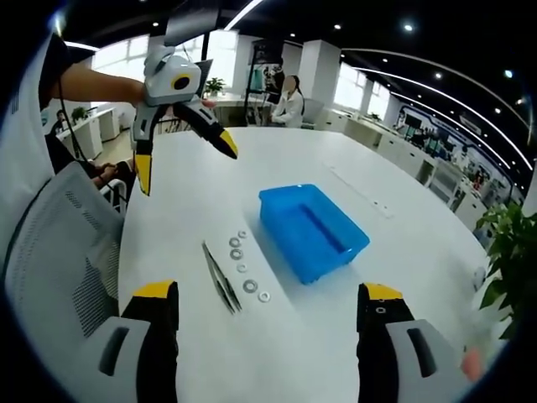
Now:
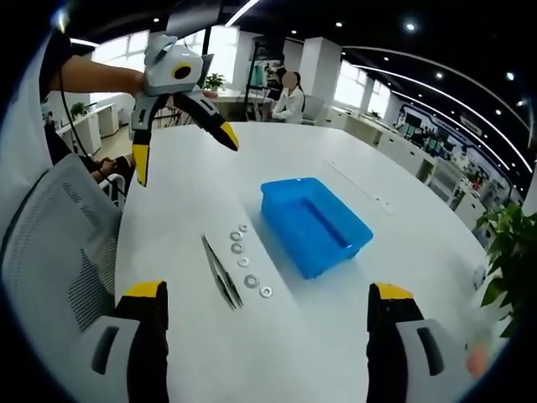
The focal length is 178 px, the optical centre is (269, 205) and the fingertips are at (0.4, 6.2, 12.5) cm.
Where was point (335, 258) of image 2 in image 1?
[332, 263]
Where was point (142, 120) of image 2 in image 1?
[143, 130]
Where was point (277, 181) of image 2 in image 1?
[275, 188]
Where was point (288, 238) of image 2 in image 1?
[285, 245]
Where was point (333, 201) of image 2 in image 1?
[330, 206]
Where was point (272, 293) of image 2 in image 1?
[270, 298]
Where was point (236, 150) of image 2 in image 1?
[235, 158]
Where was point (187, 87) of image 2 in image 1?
[186, 97]
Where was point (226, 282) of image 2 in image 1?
[226, 287]
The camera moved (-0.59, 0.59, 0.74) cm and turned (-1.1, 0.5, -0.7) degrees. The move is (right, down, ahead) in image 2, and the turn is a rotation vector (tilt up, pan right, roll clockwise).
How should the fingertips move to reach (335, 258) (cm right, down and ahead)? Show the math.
Same point in image 1: (332, 263)
Lens distortion: small
With the camera's turn undone = (332, 263) rotated by (1.1, -0.5, 0.7) degrees = (329, 260)
Shift in x = 329 − 335 = -6 px, too small to triangulate
Depth ≈ 19.7 cm
Right of the camera ≈ 7.8 cm
Down from the camera ≈ 6.3 cm
Offset = (right, down, depth) − fingertips = (7.8, 6.3, 19.7) − (0.4, 6.2, 12.5) = (7.4, 0.1, 7.2) cm
Between the fingers? no
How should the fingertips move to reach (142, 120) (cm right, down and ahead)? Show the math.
Same point in image 1: (143, 130)
Lens distortion: too large to triangulate
Depth ≈ 16.1 cm
Right of the camera ≈ -16.0 cm
Down from the camera ≈ -10.7 cm
Offset = (right, down, depth) − fingertips = (-16.0, -10.7, 16.1) − (0.4, 6.2, 12.5) = (-16.4, -16.9, 3.6) cm
Between the fingers? no
